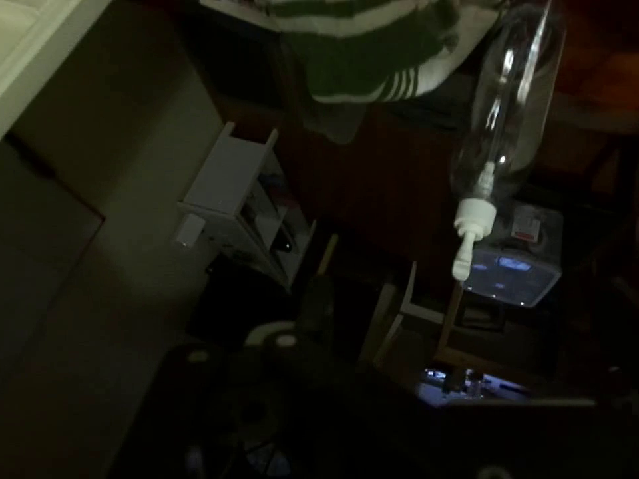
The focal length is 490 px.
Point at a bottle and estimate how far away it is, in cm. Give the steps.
Location: (491, 161)
Edge pixels: (469, 129), (537, 150)
Size in the image = sqrt((537 - 469)^2 + (150 - 129)^2) = 71 px
True size ≈ 6.1 cm
Distance from the camera = focal length * true size / size in the image = 490 * 6.1 / 71 = 42.1 cm
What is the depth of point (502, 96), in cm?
42.0
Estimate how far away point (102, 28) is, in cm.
181.9
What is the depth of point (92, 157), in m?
1.947
